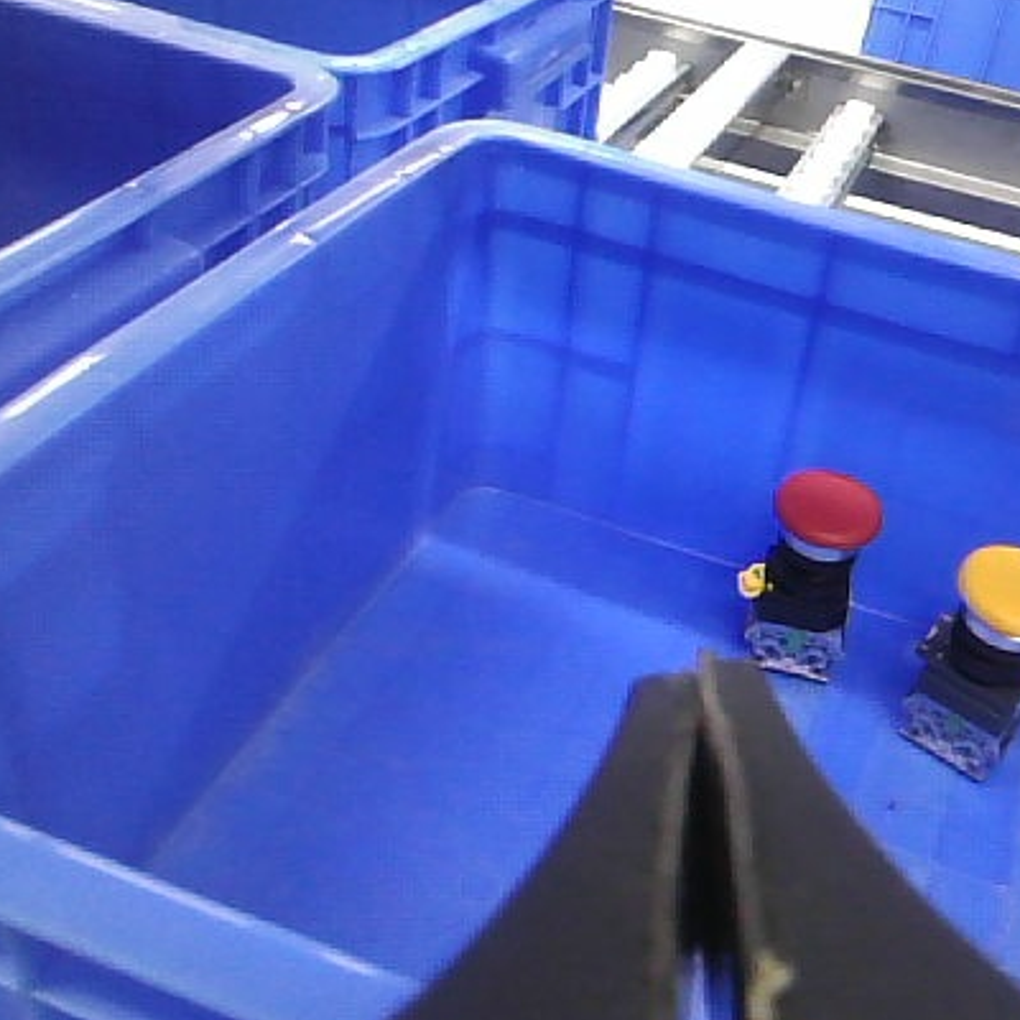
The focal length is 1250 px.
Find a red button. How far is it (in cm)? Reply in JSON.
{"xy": [822, 506], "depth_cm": 42.4}
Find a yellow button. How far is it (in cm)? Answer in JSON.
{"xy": [1016, 587], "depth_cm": 40.0}
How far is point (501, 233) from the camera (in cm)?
45.5
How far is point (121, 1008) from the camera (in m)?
0.208
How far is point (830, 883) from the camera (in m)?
0.078
